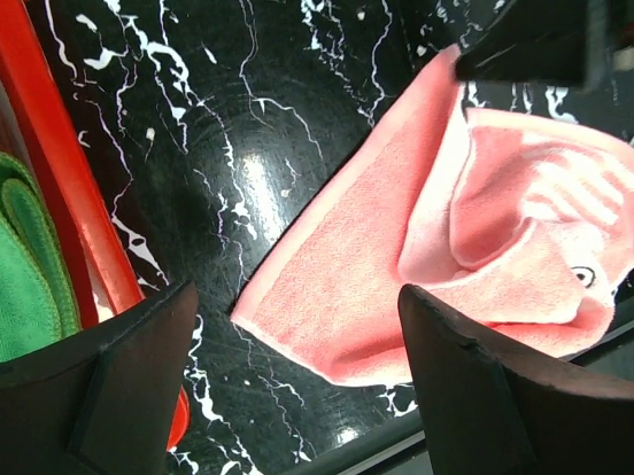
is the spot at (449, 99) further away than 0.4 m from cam No.
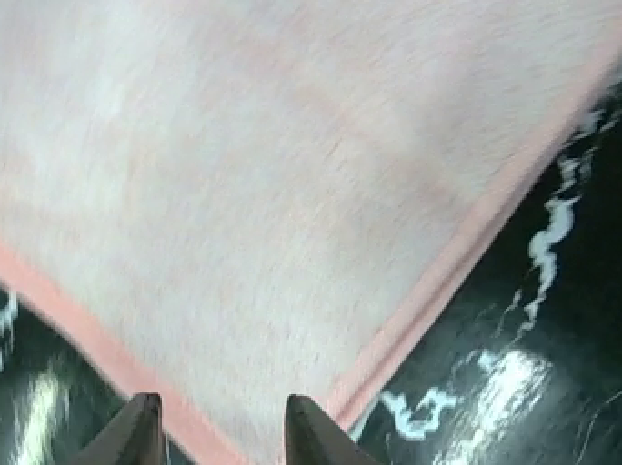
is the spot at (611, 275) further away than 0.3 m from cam No.
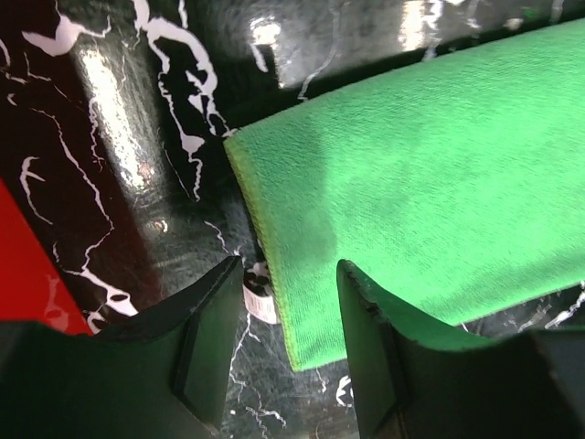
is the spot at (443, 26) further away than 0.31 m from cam No.
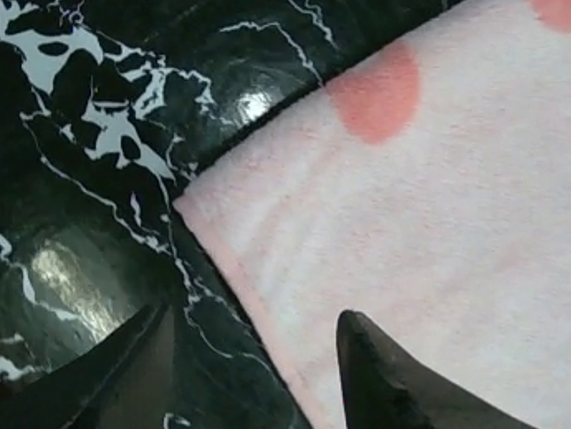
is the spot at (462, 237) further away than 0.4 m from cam No.
